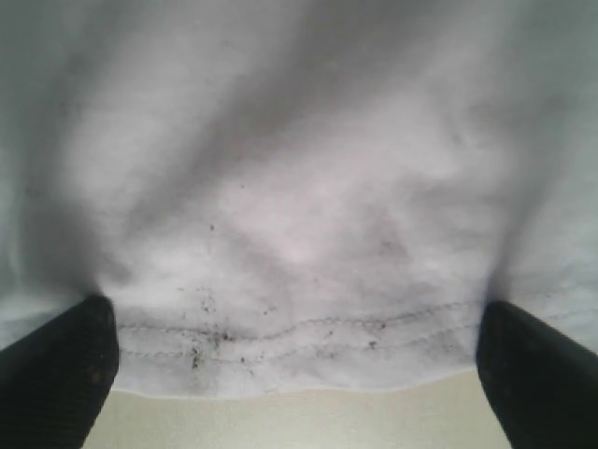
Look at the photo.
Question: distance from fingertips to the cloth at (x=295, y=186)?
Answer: 1.6 in.

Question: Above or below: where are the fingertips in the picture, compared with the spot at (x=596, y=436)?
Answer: Above.

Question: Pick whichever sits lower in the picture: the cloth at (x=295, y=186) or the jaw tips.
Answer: The jaw tips.

